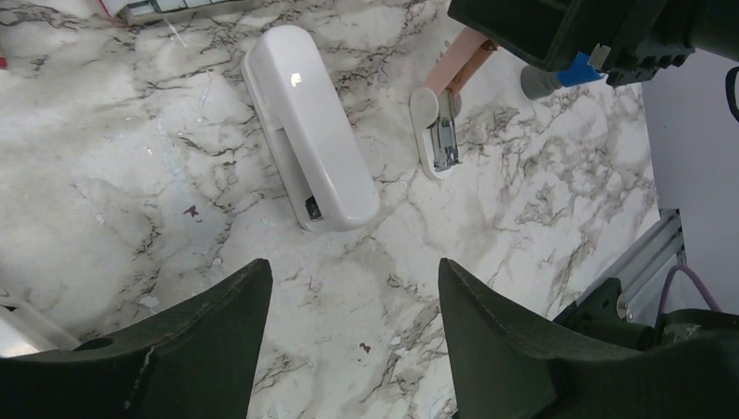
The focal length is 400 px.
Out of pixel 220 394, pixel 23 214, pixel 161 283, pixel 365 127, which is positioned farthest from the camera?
pixel 365 127

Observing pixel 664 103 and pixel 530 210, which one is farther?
pixel 664 103

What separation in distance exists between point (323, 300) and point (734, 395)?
22.3cm

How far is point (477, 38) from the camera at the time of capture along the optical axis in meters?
0.234

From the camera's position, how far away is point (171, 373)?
0.072m

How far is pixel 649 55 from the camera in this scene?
0.165m

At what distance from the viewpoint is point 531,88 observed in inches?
14.36

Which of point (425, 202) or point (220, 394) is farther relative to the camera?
point (425, 202)

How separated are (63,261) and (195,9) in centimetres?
13.1

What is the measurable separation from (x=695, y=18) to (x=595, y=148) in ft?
1.098

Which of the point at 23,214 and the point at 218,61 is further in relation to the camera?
the point at 218,61

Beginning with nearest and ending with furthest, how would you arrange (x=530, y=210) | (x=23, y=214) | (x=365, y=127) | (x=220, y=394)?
1. (x=220, y=394)
2. (x=23, y=214)
3. (x=365, y=127)
4. (x=530, y=210)

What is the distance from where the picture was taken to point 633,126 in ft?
1.697

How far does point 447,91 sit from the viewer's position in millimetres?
278

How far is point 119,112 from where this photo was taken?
183 millimetres

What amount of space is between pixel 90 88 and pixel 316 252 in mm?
136

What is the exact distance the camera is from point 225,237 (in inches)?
8.25

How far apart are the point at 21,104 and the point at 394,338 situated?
233mm

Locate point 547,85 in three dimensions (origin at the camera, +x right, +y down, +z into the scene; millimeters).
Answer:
(157, -109, 355)

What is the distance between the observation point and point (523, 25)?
0.187 m

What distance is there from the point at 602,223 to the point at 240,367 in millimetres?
468

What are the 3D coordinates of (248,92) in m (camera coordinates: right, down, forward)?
(-0.065, -0.063, 0.218)

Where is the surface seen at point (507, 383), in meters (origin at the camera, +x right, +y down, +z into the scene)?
(0.025, 0.032, 0.073)
